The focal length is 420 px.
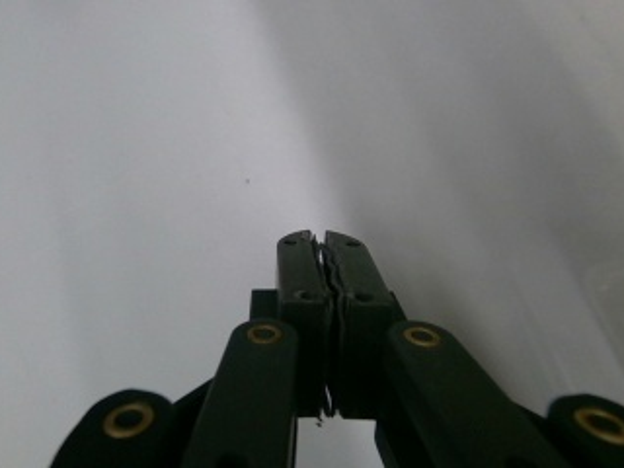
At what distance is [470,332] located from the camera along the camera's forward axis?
139 mm

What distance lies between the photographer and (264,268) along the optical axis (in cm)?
14.7

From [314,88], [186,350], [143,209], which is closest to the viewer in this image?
[186,350]

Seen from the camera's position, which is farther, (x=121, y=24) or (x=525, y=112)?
(x=121, y=24)

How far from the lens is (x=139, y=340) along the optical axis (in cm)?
13.8

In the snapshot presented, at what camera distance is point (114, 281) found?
0.145 meters

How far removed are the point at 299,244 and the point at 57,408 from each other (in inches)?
3.92

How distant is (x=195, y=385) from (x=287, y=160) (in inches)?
3.45

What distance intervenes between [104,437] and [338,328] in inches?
1.69

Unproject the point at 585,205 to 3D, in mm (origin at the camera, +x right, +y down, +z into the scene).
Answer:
(95, -10, 157)

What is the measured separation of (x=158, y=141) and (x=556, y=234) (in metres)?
0.152

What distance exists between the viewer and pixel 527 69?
0.592 feet

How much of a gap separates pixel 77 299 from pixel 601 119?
20.6 cm

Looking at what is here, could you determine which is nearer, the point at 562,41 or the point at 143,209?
the point at 143,209

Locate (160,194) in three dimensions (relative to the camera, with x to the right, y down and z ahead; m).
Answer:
(-0.059, -0.015, 0.159)

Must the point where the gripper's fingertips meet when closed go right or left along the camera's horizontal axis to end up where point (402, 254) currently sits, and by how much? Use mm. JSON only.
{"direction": "right", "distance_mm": 32}

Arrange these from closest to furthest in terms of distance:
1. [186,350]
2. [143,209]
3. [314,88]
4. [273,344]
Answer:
[273,344] → [186,350] → [143,209] → [314,88]

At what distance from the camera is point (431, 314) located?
0.464 feet

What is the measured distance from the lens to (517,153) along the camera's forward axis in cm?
16.5

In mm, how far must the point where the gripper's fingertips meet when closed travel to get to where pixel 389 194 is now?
59

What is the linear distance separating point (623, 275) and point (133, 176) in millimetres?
176

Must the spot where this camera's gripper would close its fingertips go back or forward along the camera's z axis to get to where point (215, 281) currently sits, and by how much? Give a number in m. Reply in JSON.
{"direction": "forward", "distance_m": 0.033}

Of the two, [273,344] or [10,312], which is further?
[10,312]

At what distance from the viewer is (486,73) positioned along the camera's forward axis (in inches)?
7.08

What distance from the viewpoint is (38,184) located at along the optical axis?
16.1 centimetres

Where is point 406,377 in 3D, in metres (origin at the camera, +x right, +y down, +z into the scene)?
(0.013, 0.021, 0.062)

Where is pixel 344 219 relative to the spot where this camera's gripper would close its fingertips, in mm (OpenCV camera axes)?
(13, -14, 42)
